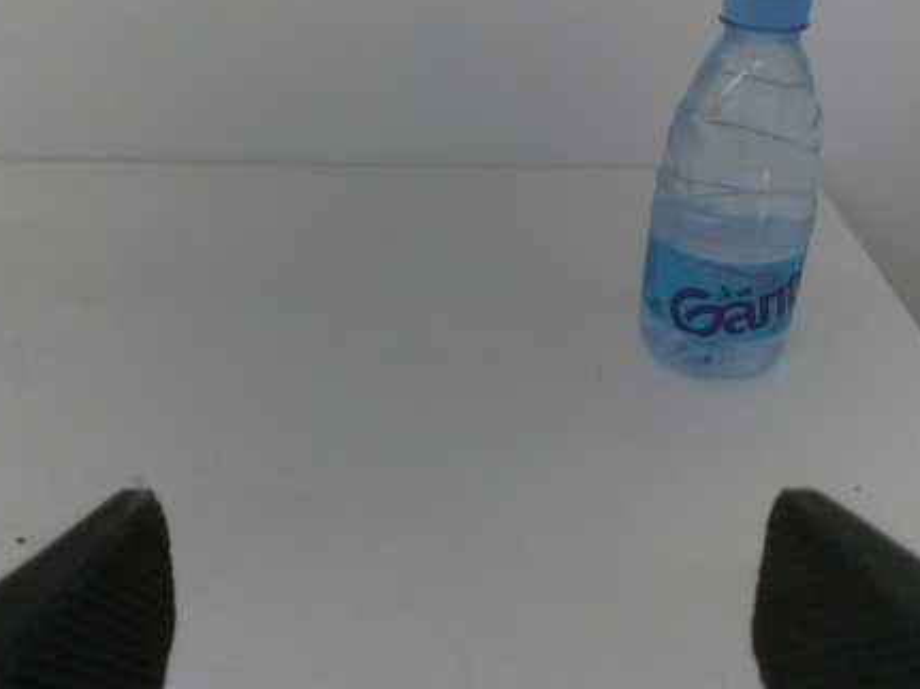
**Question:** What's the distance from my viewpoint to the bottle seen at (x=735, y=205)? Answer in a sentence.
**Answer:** The bottle seen at (x=735, y=205) sits 389 mm from the camera.

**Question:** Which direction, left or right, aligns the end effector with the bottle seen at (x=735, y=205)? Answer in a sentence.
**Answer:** For alignment with the bottle seen at (x=735, y=205), the direction of travel is right.

